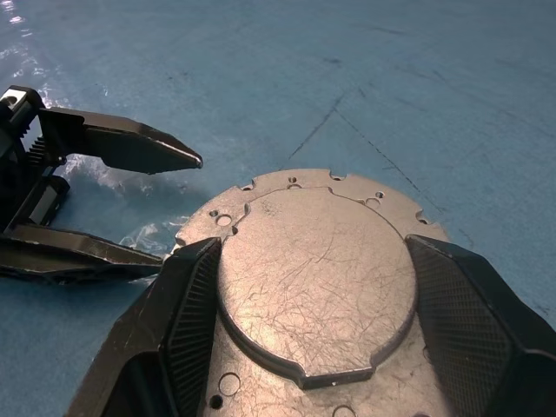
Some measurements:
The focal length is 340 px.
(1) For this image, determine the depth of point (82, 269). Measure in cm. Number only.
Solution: 11.9
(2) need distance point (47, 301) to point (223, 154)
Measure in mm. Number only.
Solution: 106
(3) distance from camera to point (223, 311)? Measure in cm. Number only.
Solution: 8.8
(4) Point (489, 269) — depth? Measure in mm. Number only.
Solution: 76
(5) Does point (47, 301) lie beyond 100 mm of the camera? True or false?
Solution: True
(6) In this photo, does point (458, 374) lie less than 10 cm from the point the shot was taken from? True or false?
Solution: True
